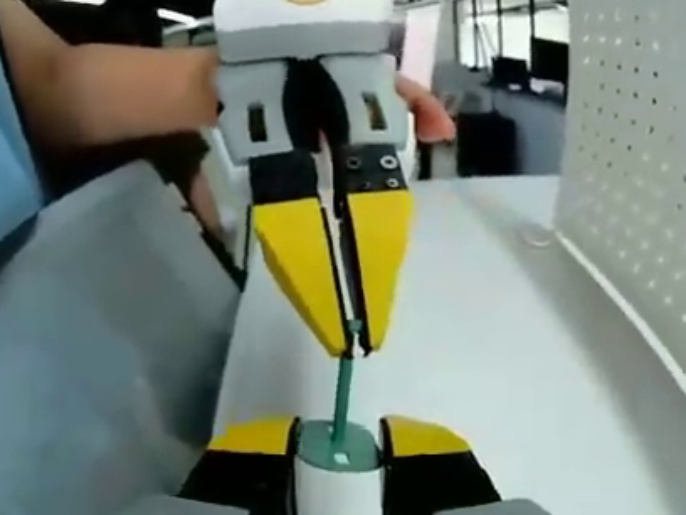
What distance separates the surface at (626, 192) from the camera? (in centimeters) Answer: 26.4 centimeters
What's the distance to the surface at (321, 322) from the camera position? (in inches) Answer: 3.8 inches
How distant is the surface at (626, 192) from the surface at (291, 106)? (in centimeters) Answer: 32.5 centimeters
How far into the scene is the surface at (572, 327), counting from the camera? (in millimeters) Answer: 276 millimeters
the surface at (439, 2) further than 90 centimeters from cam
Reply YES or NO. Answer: NO
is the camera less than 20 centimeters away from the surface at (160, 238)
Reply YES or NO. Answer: NO
